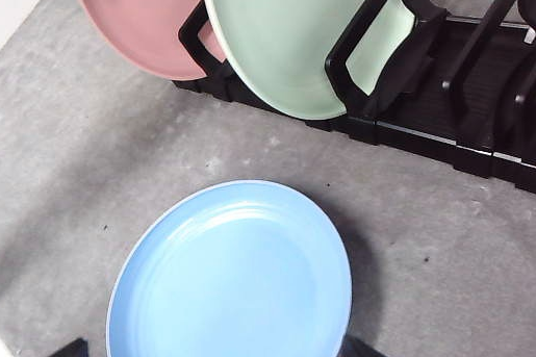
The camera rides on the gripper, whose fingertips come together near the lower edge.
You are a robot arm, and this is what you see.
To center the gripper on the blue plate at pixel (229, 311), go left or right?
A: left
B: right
B
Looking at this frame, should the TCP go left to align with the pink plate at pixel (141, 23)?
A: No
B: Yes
B
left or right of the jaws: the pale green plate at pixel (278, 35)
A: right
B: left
A
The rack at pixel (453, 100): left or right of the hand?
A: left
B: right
B
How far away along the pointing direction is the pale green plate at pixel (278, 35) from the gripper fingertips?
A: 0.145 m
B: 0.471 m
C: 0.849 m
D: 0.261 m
D
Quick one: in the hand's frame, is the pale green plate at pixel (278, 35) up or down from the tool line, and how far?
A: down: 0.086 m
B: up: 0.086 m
B
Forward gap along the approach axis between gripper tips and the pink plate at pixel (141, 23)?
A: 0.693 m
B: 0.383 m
B
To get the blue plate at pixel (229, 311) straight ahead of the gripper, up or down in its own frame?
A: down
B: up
A
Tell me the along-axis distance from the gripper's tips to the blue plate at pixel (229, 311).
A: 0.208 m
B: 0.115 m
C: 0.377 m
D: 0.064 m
A
